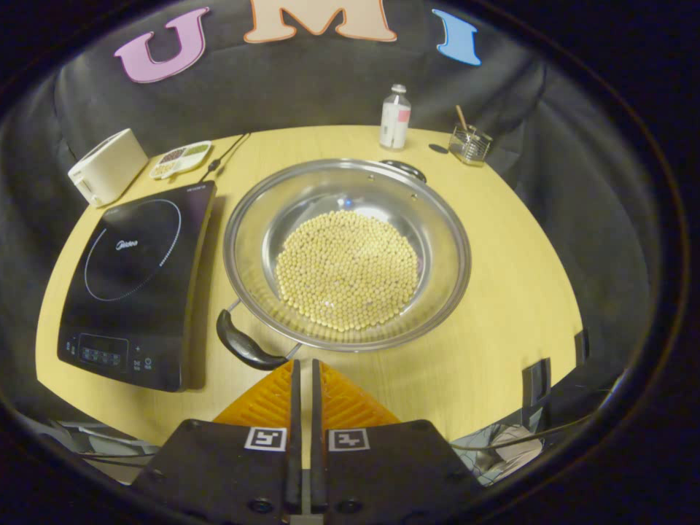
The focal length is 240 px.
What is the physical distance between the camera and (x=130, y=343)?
6.32 inches

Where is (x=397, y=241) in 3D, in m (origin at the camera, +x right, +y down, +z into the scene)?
(0.066, -0.032, 0.315)

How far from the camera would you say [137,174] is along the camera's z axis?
1.337ft

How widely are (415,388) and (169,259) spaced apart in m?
0.35

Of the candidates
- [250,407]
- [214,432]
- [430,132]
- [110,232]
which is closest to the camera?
[214,432]

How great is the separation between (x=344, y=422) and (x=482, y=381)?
25.2cm

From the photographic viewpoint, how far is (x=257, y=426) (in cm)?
6.6

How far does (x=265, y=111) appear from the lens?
473 mm

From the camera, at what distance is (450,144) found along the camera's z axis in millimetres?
518

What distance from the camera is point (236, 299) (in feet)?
0.87

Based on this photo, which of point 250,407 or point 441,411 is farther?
point 441,411

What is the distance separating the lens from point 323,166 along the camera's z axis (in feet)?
0.98

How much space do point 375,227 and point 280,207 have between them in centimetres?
13.7

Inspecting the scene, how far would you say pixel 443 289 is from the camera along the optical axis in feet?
0.78

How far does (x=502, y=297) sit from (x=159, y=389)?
464 millimetres

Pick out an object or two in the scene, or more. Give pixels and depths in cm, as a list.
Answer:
- worktop (496, 292): 30.6 cm
- big shiny metal pot (347, 251): 30.5 cm
- induction cooktop (135, 281): 20.3 cm

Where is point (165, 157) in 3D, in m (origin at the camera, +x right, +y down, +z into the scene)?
(-0.488, -0.343, 0.429)

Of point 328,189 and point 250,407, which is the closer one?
point 250,407
